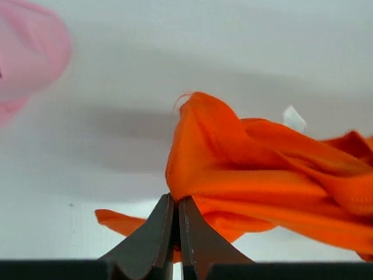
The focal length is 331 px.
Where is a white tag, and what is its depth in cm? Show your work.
Location: (294, 118)
Edges: (283, 111), (303, 131)
Size in pixels = sqrt((303 - 283)^2 + (131 - 111)^2) = 28 px
Physical size ≈ 4.1 cm
Distance = focal length * physical size / size in pixels = 331 * 4.1 / 28 = 48.5 cm
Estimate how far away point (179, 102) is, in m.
0.430
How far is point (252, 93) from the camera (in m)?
0.447
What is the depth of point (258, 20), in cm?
44.1
